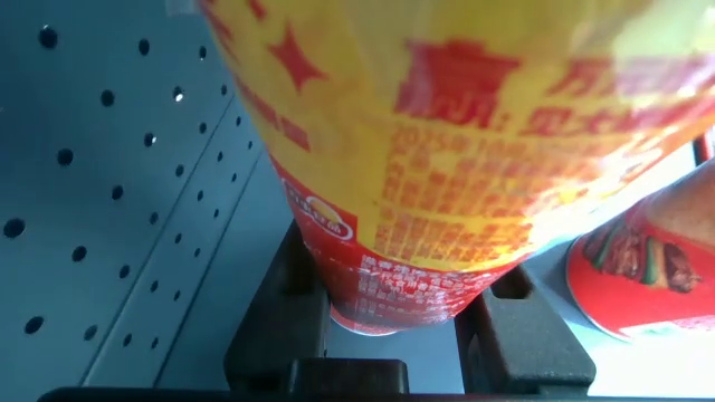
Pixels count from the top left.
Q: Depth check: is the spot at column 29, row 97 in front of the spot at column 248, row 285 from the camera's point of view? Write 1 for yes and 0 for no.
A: 1
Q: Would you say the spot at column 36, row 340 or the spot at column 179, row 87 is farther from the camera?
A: the spot at column 179, row 87
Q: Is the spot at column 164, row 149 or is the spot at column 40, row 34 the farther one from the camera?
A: the spot at column 164, row 149
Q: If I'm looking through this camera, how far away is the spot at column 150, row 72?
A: 13.4 cm
